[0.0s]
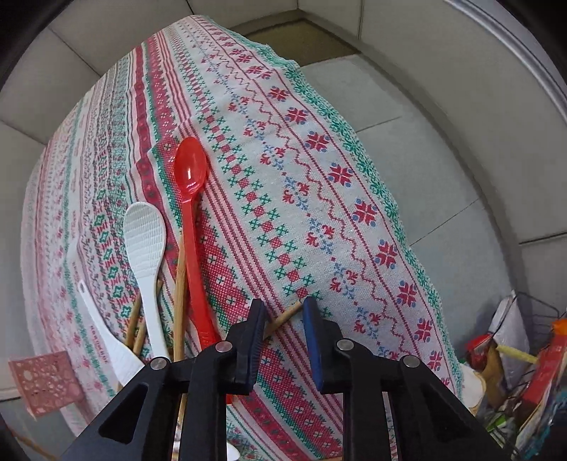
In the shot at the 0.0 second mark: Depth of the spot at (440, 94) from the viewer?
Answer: Around 33.4 cm
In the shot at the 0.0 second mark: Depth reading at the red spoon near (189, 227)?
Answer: Around 13.5 cm
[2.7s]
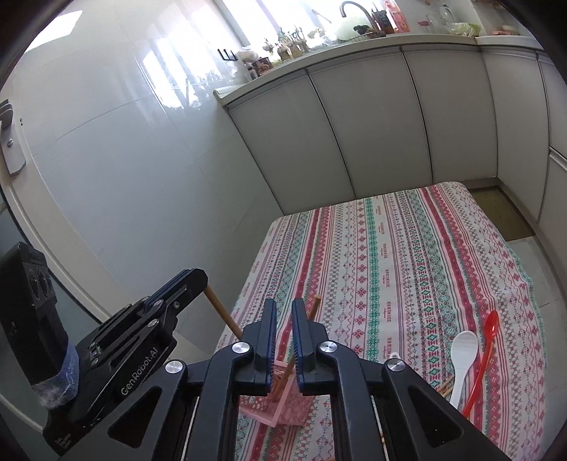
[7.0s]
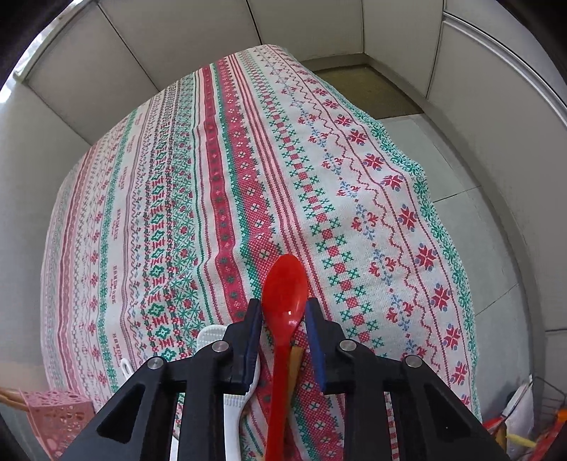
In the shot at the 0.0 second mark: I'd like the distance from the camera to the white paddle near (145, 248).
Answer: Around 14.0 cm
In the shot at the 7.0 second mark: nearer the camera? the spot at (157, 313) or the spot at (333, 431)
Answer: The spot at (333, 431)
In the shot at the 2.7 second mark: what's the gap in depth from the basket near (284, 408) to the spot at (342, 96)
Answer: Around 50.9 cm
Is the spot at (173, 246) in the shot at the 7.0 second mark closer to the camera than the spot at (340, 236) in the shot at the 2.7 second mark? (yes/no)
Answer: Yes
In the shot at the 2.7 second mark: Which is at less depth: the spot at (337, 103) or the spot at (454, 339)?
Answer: The spot at (454, 339)
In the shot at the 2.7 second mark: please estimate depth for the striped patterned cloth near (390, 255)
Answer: Around 40.2 cm
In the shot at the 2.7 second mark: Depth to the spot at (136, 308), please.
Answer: Around 13.9 cm
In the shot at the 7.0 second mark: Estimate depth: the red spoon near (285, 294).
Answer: Around 13.0 cm
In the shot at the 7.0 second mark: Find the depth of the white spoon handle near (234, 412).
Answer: Around 11.2 cm
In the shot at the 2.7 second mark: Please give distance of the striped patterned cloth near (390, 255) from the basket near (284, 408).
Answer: Around 33.9 cm
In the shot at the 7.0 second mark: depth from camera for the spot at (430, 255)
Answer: Around 12.1 cm
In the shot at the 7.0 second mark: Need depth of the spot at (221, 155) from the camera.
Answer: Around 18.5 cm
